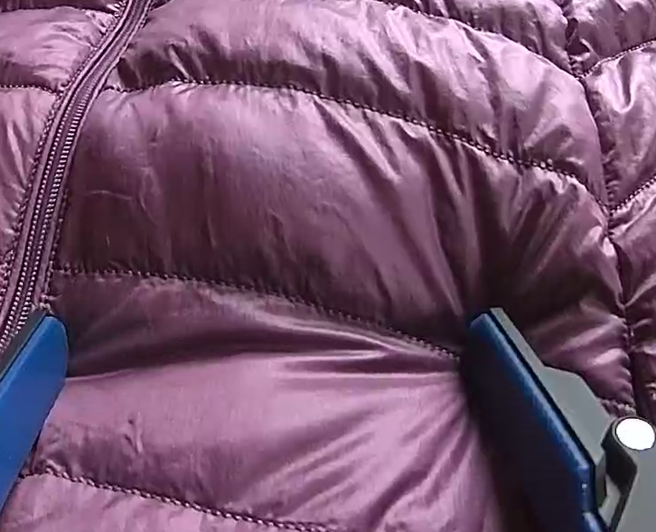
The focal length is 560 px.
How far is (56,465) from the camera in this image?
0.087 metres

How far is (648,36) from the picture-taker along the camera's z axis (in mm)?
134

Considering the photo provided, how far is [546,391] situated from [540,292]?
0.094 ft

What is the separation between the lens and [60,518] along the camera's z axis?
0.255 feet

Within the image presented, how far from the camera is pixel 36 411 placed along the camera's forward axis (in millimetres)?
87

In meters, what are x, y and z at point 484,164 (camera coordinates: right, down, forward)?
(0.032, -0.020, 0.109)

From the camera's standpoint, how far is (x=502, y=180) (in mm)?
108

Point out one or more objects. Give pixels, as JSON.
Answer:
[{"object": "purple puffer jacket", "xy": [265, 77]}]

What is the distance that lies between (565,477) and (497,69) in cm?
8.8

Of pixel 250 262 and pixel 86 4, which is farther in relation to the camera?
pixel 86 4

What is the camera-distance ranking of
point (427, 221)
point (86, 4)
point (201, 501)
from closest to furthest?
point (201, 501) < point (427, 221) < point (86, 4)

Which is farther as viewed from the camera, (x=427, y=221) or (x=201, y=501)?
(x=427, y=221)

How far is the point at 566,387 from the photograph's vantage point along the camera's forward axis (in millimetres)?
85

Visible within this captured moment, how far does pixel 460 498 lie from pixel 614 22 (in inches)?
5.09

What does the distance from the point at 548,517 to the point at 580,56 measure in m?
0.113

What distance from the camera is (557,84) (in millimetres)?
119

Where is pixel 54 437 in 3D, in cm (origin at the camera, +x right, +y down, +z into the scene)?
(-4.8, 3.3, 8.9)

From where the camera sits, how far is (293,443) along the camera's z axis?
90mm
